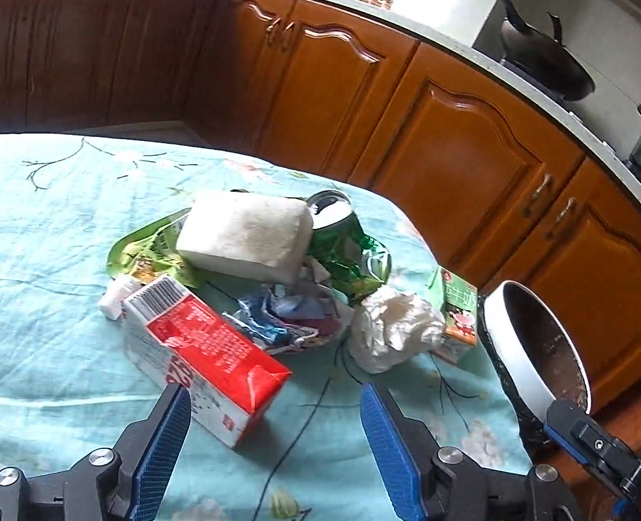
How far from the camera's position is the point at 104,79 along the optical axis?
94.8 centimetres

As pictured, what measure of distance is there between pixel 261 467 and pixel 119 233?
20.9 cm

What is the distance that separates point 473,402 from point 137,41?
134.4 cm

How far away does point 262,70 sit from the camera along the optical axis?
0.975 m

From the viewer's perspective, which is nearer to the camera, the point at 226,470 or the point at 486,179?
the point at 226,470

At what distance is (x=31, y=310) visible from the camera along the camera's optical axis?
169 mm

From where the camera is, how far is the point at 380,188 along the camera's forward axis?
0.823 metres

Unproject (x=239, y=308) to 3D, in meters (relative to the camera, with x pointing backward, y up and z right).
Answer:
(-0.245, -0.034, -0.057)

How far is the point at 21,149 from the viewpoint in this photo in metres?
0.265

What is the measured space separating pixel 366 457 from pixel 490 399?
15.6 centimetres

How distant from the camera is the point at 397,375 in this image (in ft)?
0.891

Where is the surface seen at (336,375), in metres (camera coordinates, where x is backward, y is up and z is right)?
(-0.250, -0.084, 0.013)

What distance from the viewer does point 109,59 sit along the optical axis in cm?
91.2

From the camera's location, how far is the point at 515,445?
265 mm

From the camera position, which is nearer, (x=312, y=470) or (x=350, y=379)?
(x=312, y=470)

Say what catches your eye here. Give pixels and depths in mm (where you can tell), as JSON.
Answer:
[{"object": "crumpled paper", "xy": [392, 328]}, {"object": "red carton", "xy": [214, 359], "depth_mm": 165}, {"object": "green can", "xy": [341, 243], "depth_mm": 257}]

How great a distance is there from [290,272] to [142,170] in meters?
0.215

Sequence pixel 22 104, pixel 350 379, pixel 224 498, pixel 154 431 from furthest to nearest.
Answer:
1. pixel 22 104
2. pixel 350 379
3. pixel 224 498
4. pixel 154 431
